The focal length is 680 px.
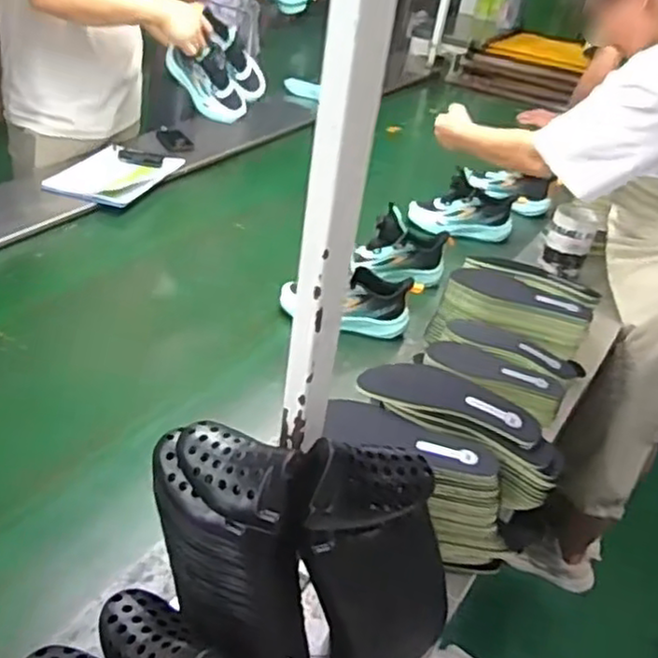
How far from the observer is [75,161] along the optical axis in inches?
60.64

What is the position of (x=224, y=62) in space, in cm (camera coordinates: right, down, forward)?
(-22.4, -55.6, 144.9)

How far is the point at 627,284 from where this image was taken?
4.229ft

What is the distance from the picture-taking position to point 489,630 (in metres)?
1.48

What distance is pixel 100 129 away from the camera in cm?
154.2

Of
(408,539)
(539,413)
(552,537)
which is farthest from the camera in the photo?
(552,537)

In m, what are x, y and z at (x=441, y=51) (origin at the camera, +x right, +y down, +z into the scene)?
(0.386, -0.989, 2.599)

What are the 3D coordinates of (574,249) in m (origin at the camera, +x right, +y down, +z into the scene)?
(0.448, -0.144, 1.359)

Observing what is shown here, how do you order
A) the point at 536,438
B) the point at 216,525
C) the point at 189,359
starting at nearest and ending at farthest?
the point at 216,525, the point at 536,438, the point at 189,359

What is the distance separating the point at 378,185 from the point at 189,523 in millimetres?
2154

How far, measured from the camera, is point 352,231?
466 mm

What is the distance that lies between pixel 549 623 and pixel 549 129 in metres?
1.00

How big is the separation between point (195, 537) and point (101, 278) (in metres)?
0.80

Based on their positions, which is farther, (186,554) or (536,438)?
(536,438)

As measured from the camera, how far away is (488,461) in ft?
2.31

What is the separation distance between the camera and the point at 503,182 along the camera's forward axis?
166.2 cm

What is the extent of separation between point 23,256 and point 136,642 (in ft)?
3.06

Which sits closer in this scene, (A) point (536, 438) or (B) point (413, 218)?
(A) point (536, 438)

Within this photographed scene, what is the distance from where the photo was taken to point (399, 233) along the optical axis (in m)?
1.25

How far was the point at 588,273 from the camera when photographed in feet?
4.55

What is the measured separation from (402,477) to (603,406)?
0.88m

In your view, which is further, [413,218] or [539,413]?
[413,218]

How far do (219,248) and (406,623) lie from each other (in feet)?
2.85
